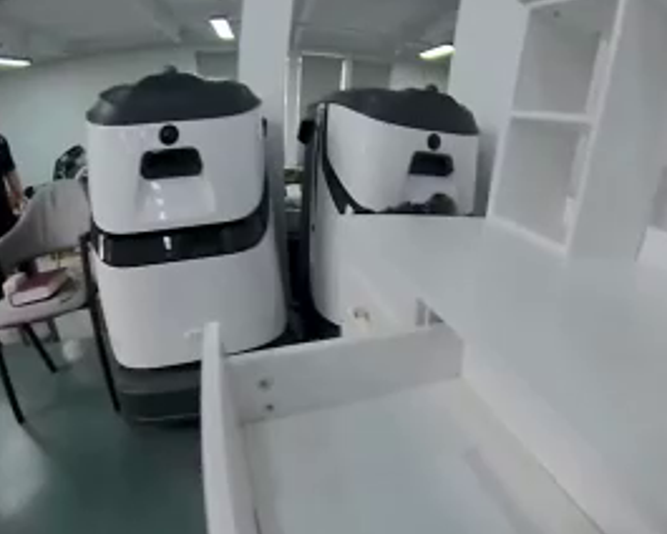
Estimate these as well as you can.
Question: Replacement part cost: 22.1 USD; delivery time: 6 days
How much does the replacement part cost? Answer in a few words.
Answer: 22.1 USD

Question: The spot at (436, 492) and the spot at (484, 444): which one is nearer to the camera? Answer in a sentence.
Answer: The spot at (436, 492) is the nearer one.

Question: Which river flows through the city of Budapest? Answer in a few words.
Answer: The Danube

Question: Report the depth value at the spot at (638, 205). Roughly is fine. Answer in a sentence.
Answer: It's about 24 inches away.

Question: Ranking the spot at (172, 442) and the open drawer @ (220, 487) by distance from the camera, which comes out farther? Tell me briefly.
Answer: Farther: the spot at (172, 442)

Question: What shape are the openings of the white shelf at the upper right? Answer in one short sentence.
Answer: The shelf's openings are roughly rectangular.

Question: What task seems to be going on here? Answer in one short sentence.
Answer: It looks like a task of opening or closing the white desk's drawer.

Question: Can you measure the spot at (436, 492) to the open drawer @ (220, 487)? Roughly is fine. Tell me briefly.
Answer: Straight line: 8 inches.

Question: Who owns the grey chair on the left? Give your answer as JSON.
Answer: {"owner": null, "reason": "I can't tell who owns the chair from a photo"}

